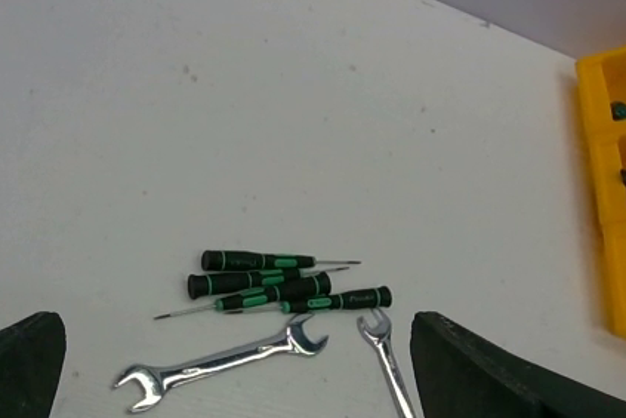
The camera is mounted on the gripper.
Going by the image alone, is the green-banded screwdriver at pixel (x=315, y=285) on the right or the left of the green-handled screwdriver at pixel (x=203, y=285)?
right
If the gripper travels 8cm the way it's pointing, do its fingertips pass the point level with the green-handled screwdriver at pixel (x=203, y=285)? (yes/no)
no
